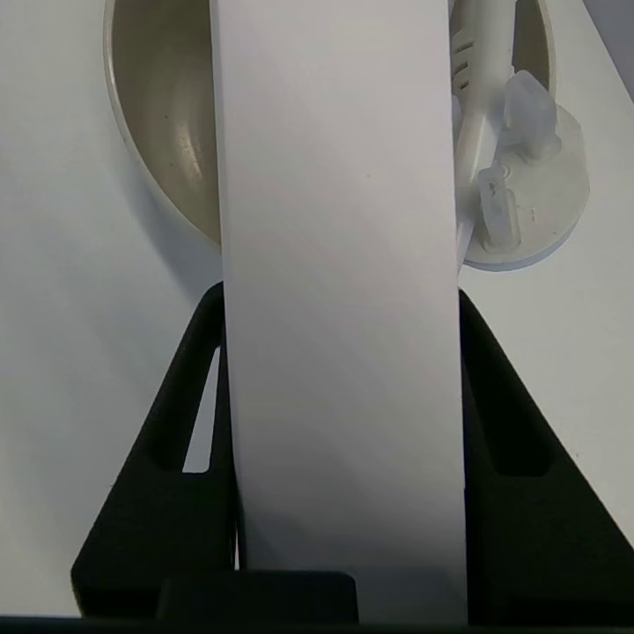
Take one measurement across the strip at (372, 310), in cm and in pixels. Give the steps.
True size: about 3.2 cm
Opposite edges: (225, 316), (457, 307)
Size in the image = sqrt((457 - 225)^2 + (316 - 307)^2) = 232 px
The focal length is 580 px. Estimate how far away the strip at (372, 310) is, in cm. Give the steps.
Depth = focal length * true size / size in the image = 580 * 3.2 / 232 = 8.0 cm
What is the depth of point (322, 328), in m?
0.080
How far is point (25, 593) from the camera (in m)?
0.187
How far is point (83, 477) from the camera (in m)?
0.191
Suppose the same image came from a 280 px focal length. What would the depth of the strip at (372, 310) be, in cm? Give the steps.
Depth = focal length * true size / size in the image = 280 * 3.2 / 232 = 3.9 cm
